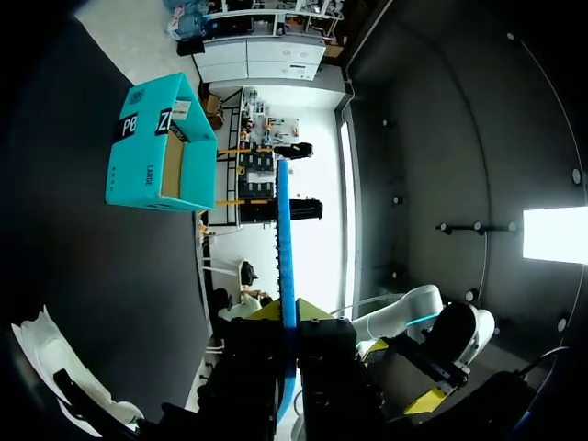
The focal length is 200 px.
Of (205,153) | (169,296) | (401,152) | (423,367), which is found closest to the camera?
(423,367)

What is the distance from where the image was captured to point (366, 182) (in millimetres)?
3090

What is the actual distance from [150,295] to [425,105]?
332.3 cm

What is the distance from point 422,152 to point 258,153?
2.43 m

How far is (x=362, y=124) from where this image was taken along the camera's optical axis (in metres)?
3.06

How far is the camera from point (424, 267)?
229.6 centimetres

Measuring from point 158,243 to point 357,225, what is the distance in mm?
2955

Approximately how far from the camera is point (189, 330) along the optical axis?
64.3 centimetres

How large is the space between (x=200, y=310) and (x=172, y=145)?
75.2 cm

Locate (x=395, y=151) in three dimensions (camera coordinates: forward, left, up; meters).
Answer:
(2.840, -1.795, 1.289)

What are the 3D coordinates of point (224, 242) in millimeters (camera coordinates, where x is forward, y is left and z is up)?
(3054, 1104, -271)

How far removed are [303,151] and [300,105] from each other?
1.44 meters

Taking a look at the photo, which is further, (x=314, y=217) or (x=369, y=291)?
(x=369, y=291)

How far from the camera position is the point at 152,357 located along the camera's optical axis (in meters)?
0.33

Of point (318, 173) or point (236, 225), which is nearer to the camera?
point (236, 225)

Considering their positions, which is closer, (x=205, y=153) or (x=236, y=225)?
(x=205, y=153)

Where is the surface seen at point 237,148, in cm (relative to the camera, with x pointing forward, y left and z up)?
(263.1, 80.2, 114.1)

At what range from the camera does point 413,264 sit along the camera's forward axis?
8.433 feet

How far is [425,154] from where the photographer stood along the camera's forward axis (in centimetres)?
214.2

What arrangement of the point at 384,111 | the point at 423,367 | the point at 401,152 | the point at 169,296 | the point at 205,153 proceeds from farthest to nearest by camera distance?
1. the point at 384,111
2. the point at 401,152
3. the point at 205,153
4. the point at 169,296
5. the point at 423,367

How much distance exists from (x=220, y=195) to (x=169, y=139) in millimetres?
2665

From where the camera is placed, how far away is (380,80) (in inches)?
97.31

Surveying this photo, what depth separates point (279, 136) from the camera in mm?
3223
